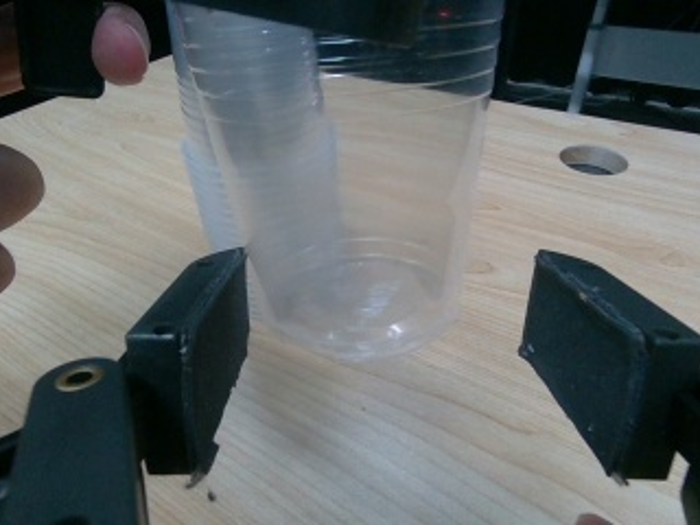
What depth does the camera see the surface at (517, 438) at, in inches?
About 7.8 inches.
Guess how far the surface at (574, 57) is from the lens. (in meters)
I'd estimate 1.876 meters.
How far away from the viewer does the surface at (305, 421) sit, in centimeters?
Maybe 20.7 centimeters.
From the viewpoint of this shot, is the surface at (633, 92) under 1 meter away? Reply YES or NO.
NO.
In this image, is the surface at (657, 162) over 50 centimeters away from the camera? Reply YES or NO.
NO.
